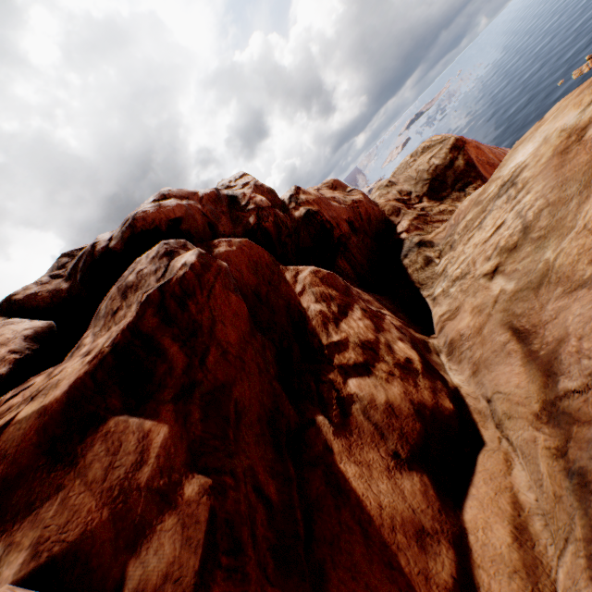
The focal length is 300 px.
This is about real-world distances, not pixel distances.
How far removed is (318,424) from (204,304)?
3.69 m

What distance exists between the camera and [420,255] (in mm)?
14023

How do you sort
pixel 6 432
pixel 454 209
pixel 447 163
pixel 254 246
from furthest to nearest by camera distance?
1. pixel 447 163
2. pixel 454 209
3. pixel 254 246
4. pixel 6 432

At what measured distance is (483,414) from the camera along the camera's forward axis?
279 inches

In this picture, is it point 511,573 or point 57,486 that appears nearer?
point 57,486

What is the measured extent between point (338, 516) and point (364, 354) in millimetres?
3845

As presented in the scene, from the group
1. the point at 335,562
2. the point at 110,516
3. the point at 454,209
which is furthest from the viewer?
the point at 454,209

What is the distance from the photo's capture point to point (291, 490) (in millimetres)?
5312

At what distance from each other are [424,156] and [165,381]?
81.7 feet

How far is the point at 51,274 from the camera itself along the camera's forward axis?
1044 centimetres

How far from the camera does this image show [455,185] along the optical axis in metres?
18.6

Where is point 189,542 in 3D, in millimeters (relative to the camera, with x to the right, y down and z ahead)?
(-1278, 2949, 3541)

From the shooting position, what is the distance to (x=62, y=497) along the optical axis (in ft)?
11.6

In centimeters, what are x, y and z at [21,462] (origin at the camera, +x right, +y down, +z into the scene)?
(-345, 209, 373)

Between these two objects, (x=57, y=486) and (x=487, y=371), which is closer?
(x=57, y=486)

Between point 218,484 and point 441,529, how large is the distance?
390 centimetres

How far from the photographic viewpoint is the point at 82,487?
3676mm

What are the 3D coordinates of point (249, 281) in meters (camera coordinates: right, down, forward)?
(-1.55, -0.47, 9.80)

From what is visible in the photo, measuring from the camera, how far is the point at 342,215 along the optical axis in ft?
55.7

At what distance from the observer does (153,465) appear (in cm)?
411

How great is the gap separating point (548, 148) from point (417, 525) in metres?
10.2

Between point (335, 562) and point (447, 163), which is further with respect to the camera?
point (447, 163)

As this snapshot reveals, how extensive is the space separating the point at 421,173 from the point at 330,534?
21864mm
